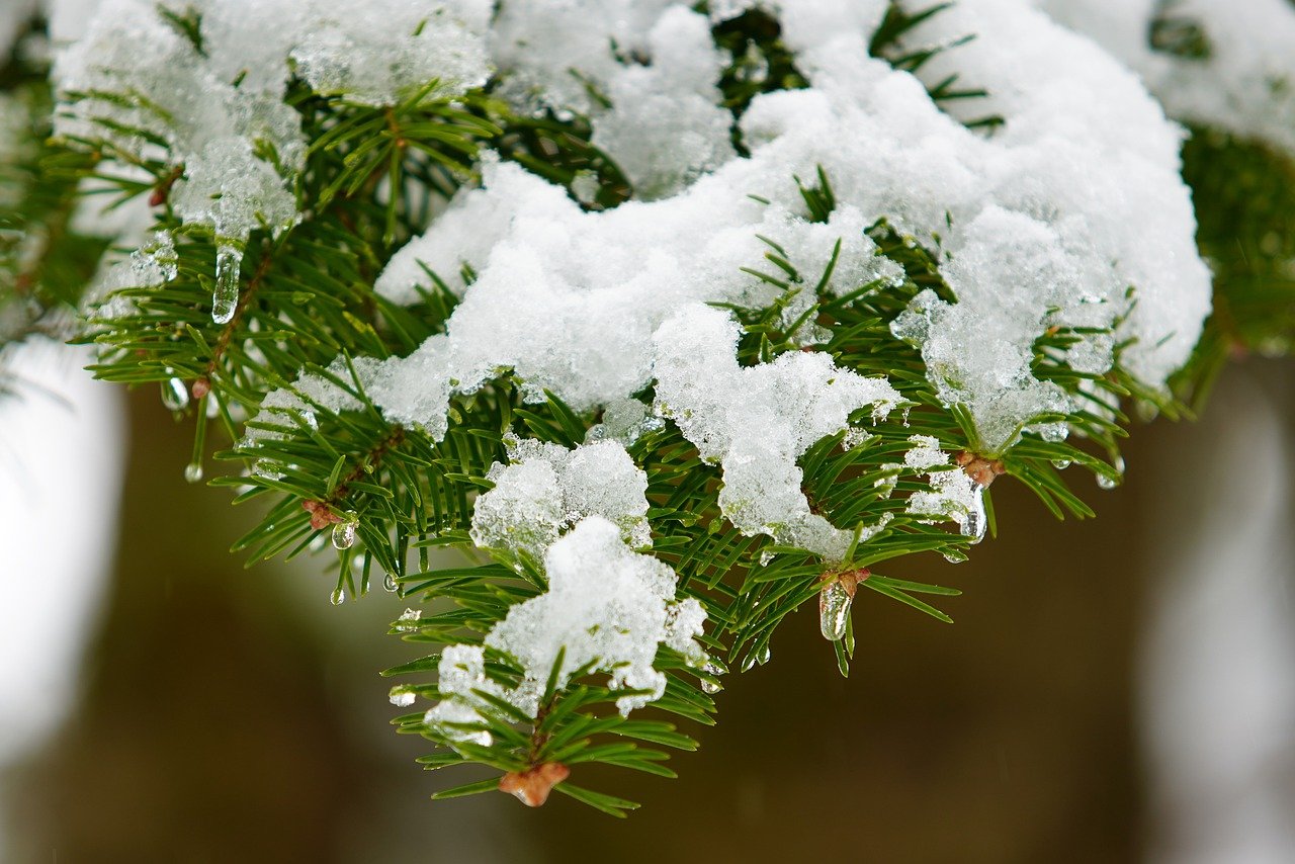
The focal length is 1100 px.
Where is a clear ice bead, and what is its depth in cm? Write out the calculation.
Location: (226, 285)
Opposite edges: (222, 323), (230, 246)
Size in the image = sqrt((230 - 222)^2 + (323 - 246)^2) = 77 px
Real size ≈ 1.5 cm
Depth = focal length * real size / size in the image = 1100 * 1.5 / 77 = 21.4 cm
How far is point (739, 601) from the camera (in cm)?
20.2
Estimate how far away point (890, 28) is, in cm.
27.3
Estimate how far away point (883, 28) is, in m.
0.274
